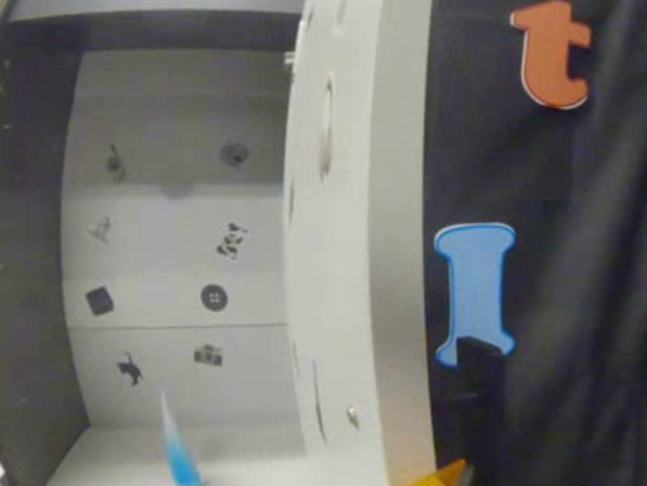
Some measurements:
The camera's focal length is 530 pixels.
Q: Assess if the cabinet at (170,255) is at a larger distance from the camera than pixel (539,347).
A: Nope.
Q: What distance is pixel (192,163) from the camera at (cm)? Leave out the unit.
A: 80.0
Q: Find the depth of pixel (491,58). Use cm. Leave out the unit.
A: 101.7
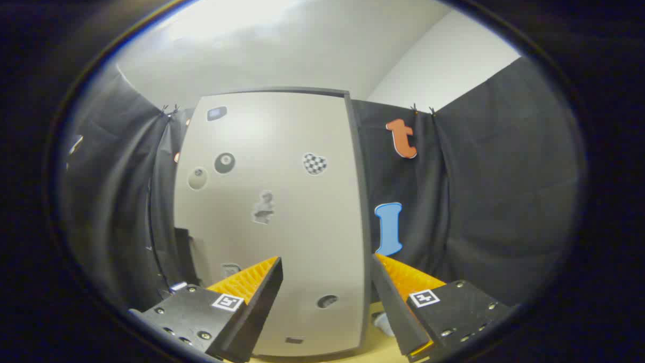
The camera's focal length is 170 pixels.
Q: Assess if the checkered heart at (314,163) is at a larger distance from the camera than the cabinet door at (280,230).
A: Yep.
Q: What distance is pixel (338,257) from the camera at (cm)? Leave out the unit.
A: 30.8
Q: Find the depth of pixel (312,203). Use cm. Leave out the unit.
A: 33.1
